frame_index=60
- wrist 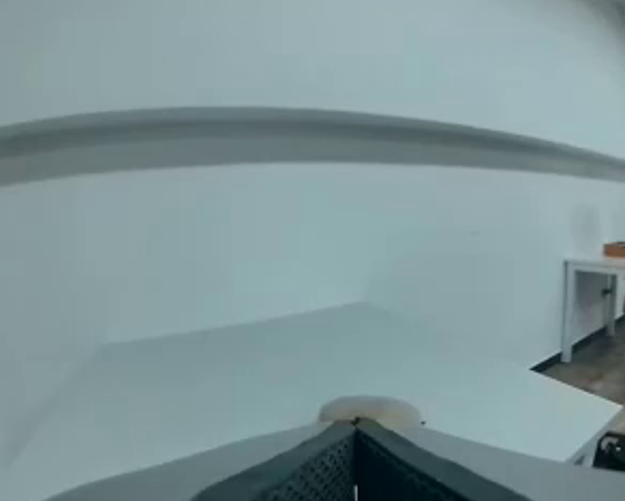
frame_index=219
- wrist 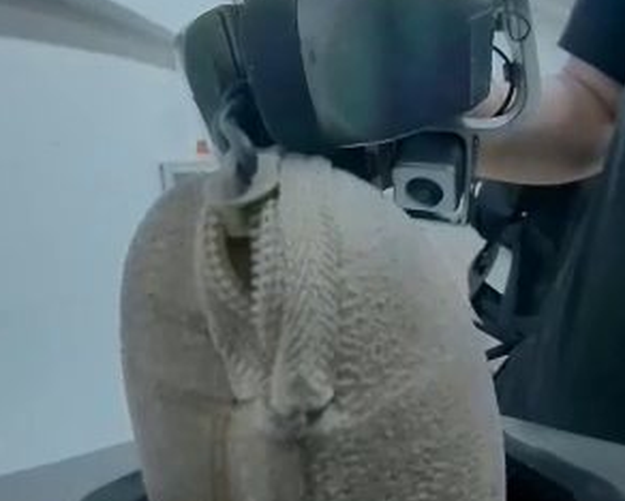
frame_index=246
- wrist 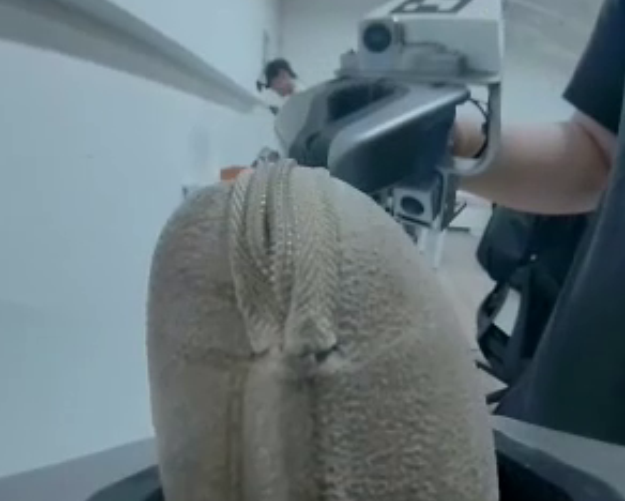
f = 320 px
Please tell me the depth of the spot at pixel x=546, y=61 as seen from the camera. 3.29 m.
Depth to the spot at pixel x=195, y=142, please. 2.21 m.
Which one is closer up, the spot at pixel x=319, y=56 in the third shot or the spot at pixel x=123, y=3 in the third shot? The spot at pixel x=123, y=3 in the third shot.
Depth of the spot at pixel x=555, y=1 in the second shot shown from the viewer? 2.56 m.
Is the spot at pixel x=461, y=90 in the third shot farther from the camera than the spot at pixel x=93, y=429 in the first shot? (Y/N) N.
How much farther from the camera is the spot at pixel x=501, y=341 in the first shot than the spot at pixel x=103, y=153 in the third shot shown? 0.50 m.
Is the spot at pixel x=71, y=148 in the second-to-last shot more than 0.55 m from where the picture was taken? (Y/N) Y.
